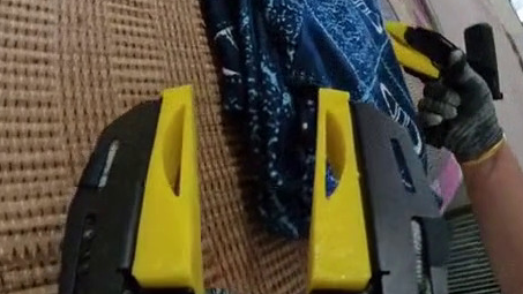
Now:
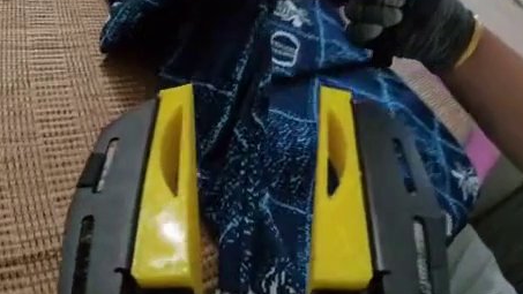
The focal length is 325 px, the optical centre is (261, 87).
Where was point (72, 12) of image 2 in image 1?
out of view
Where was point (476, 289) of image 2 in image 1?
out of view
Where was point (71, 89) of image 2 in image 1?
out of view
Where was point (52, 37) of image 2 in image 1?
out of view
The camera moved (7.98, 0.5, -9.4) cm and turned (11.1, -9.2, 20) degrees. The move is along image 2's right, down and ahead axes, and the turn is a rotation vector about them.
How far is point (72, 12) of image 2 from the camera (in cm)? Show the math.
In image 1: out of view, so can't triangulate
Depth by eye ≈ 35.8 cm
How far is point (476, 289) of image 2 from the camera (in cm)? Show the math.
In image 1: out of view, so can't triangulate
Depth by eye ≈ 46.6 cm
